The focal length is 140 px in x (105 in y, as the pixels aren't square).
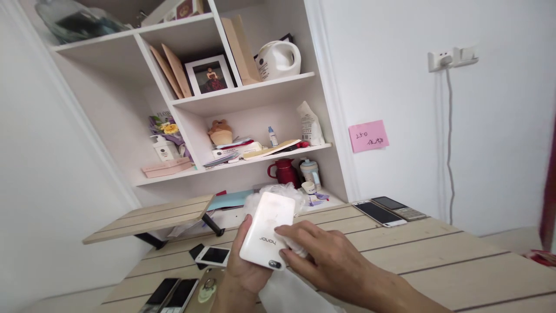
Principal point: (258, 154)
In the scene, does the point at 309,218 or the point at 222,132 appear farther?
the point at 222,132

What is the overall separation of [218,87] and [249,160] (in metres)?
0.426

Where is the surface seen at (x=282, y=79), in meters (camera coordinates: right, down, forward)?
(0.088, -0.362, 0.503)

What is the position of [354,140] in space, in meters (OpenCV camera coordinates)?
(0.375, -0.071, 0.535)

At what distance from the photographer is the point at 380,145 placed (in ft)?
1.804

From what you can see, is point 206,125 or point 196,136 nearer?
point 196,136

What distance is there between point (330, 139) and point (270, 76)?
1.304 ft

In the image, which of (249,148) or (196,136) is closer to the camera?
(196,136)

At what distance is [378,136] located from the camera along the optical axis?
538 millimetres

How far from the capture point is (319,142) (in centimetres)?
56.5

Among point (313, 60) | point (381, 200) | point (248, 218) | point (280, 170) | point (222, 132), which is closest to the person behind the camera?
point (248, 218)

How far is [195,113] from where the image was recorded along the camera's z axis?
0.770m

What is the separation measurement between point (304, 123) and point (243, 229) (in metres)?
0.591

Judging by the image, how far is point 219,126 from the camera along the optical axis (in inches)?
31.19

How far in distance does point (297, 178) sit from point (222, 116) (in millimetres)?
687

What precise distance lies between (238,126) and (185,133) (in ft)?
1.254

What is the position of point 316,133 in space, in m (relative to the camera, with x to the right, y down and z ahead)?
(0.235, -0.108, 0.559)

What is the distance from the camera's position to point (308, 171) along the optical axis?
0.751m

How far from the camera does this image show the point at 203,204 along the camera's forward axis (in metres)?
0.462

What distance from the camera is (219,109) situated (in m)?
0.790

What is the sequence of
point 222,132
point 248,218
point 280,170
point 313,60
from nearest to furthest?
point 248,218 → point 313,60 → point 222,132 → point 280,170

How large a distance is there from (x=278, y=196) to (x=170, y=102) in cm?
55.6

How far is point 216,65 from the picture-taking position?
1.886 ft
